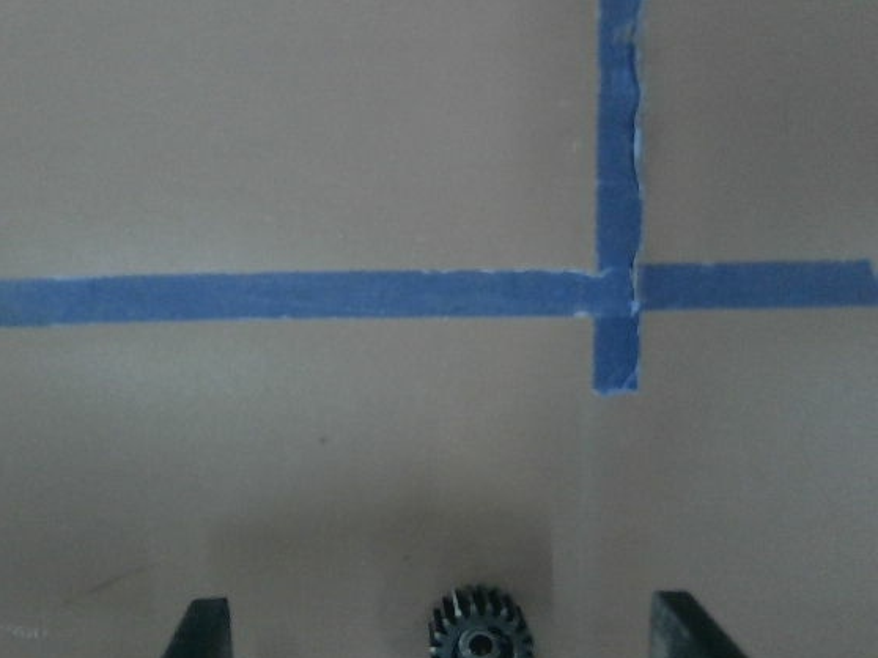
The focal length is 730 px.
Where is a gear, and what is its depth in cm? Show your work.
Pixel: (480, 638)
Edges: (430, 643), (532, 643)
Size in the image = 532 - 430 = 102 px
Real size ≈ 2.2 cm
Depth = focal length · real size / size in the image = 730 · 2.2 / 102 = 15.7 cm
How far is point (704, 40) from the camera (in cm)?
15.0
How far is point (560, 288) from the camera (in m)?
0.155
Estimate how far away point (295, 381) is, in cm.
15.7
